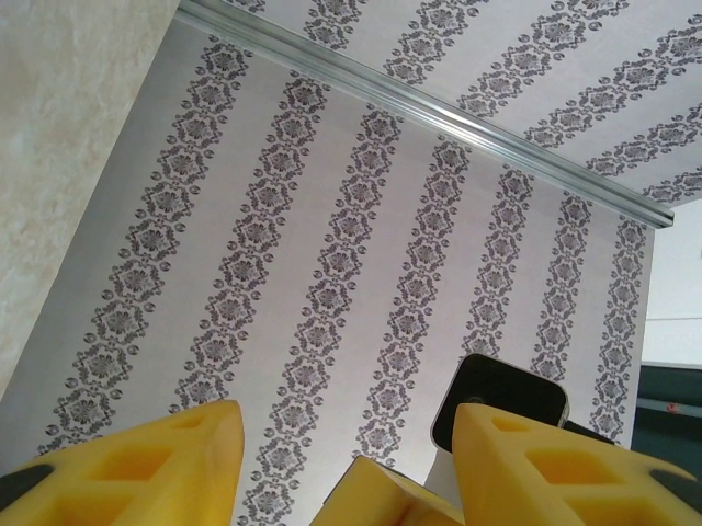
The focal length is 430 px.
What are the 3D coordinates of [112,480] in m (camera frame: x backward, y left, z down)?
(-0.062, 0.033, 0.031)

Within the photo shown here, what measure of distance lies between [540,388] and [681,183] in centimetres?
82.1

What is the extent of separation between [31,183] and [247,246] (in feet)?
0.968

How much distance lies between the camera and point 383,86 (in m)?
0.712

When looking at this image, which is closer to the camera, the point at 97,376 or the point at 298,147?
the point at 97,376

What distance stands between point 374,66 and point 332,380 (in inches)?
19.70

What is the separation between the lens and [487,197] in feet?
2.508

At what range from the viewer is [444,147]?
2.472 ft

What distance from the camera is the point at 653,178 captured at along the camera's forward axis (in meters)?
0.764

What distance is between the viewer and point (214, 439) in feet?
0.249

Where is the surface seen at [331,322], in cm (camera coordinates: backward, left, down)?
(-65.8, 1.8, 8.5)

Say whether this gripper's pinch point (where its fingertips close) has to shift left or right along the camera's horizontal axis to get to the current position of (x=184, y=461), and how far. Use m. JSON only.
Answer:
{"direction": "left", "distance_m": 0.025}

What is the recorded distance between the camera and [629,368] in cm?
81.0

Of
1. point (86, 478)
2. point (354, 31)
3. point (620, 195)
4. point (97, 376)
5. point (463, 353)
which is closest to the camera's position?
point (86, 478)

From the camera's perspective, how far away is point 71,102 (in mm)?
404

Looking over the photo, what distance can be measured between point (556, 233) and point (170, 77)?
2.322ft

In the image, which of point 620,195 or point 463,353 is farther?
point 620,195

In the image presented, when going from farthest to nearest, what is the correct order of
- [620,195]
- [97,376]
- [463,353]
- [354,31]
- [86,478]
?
[620,195], [463,353], [354,31], [97,376], [86,478]

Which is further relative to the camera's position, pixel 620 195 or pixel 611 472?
pixel 620 195

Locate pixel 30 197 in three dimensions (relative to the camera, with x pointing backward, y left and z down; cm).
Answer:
(-38.9, 28.6, -6.3)

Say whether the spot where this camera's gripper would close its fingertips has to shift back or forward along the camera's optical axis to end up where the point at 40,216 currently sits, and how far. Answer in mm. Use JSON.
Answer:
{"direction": "forward", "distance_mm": 324}

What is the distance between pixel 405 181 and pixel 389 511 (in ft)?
2.213

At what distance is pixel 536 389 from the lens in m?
0.159

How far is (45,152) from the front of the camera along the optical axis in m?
0.387

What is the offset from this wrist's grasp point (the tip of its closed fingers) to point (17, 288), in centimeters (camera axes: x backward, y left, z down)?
(-32.8, 32.4, -1.2)

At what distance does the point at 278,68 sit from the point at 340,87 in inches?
4.13

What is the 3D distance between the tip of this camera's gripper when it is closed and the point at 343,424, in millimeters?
585
